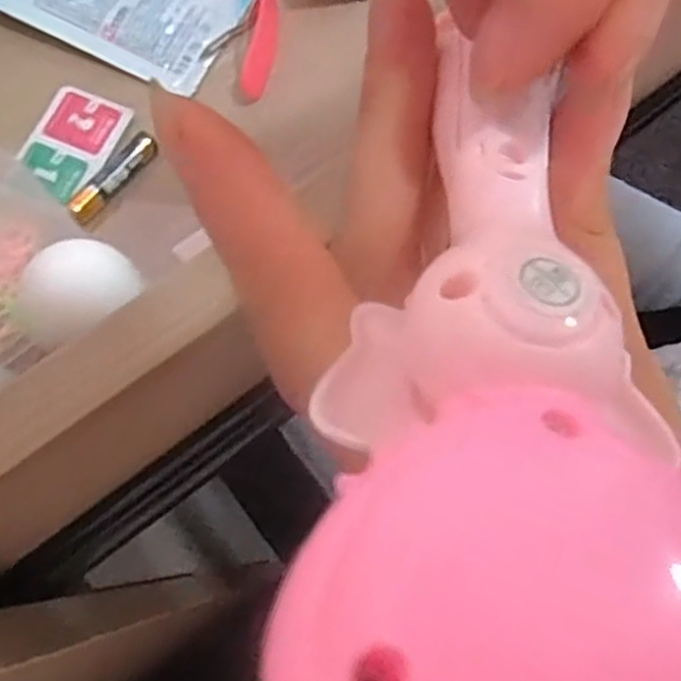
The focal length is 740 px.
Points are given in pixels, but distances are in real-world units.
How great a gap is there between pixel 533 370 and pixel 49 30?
0.979 feet

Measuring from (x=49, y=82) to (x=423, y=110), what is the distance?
0.25m

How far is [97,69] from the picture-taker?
1.013 ft

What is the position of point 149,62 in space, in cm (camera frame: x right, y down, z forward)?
(-7.9, -11.7, 30.9)

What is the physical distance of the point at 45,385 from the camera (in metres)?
0.18

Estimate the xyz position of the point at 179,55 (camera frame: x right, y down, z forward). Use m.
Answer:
(-0.068, -0.121, 0.311)

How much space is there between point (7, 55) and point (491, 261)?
0.984ft

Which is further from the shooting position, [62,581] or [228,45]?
[228,45]

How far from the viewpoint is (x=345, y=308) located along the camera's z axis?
101 millimetres

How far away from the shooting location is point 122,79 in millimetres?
307

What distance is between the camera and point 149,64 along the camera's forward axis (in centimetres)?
30.9

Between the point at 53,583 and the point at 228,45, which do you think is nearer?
the point at 53,583

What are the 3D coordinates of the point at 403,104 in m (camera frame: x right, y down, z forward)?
(0.010, -0.037, 0.114)

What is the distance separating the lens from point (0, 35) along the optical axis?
317 mm

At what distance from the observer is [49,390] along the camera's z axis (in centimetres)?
18.5

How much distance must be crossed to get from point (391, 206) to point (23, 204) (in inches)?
8.80

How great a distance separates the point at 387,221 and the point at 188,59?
229mm

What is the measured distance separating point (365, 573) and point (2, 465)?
0.14 m

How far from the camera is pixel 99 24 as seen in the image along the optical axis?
30.9 cm

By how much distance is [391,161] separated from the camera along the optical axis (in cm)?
11.7
